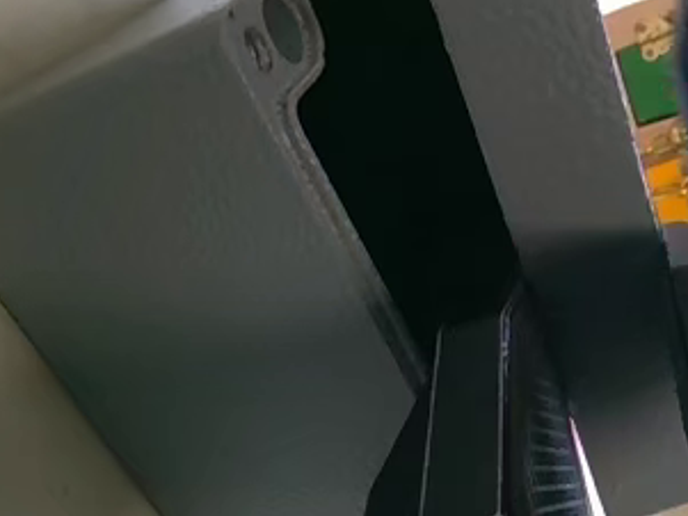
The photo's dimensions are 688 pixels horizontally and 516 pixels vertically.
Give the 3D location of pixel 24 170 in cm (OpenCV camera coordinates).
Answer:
(-3.4, -1.0, 10.0)

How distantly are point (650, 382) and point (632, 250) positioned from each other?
0.017m

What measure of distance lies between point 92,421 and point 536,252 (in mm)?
60

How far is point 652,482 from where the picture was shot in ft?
0.332

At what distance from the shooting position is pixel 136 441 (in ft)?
0.378

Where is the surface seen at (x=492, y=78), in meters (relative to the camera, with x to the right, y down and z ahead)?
(0.014, -0.017, 0.084)

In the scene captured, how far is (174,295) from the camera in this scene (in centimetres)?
10.3

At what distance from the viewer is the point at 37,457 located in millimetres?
108

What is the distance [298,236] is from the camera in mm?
97

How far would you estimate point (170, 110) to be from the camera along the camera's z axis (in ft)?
0.306

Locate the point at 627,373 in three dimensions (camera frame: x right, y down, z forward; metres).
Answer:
(0.031, 0.013, 0.094)

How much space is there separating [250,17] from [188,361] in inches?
1.57

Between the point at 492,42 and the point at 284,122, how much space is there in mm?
24

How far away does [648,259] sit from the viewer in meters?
0.088

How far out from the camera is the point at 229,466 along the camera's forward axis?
0.114m

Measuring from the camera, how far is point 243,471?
11.4cm

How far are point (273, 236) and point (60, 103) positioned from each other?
25mm
